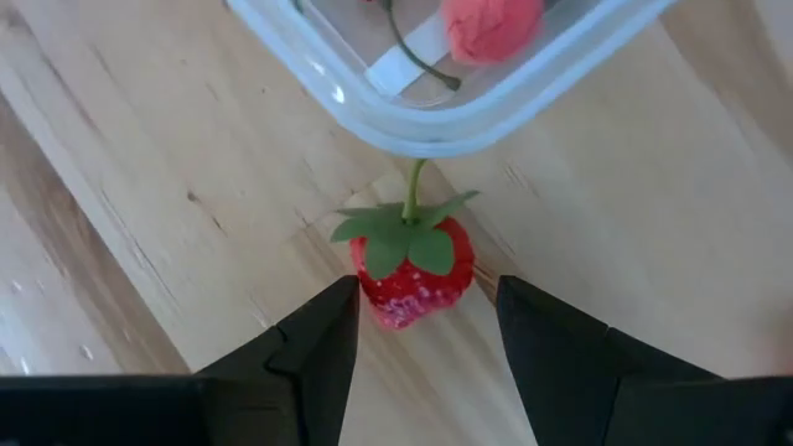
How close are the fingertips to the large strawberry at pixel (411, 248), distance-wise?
1.5 cm

